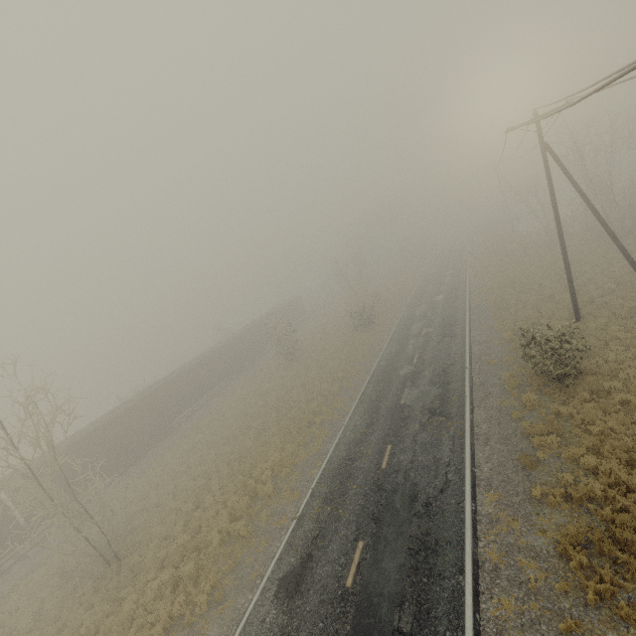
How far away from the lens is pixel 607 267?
24109mm

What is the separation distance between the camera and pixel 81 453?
24.4 m

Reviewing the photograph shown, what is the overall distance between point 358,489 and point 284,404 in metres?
12.7

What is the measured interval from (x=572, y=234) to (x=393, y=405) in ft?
103

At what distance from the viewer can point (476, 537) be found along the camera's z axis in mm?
10141

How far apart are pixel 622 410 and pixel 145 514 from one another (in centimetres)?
2556

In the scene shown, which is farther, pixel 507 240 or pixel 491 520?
pixel 507 240

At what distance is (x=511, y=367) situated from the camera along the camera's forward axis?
59.2 ft

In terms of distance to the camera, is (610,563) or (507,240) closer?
(610,563)

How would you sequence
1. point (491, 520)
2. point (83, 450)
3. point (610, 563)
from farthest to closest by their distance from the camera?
1. point (83, 450)
2. point (491, 520)
3. point (610, 563)

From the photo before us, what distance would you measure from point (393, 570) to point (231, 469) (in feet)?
45.2

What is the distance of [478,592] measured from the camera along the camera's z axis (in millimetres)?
8750

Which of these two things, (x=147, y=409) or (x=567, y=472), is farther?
(x=147, y=409)

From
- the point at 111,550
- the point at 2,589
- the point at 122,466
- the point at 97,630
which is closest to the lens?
the point at 97,630

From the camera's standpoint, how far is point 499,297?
28391 mm

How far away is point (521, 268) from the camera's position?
1303 inches

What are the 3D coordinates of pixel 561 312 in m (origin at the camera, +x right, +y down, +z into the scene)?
(16.15, -0.36, 21.05)

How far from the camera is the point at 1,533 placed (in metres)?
19.8

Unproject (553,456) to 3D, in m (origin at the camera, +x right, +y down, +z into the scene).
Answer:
(8.64, 5.10, 11.70)
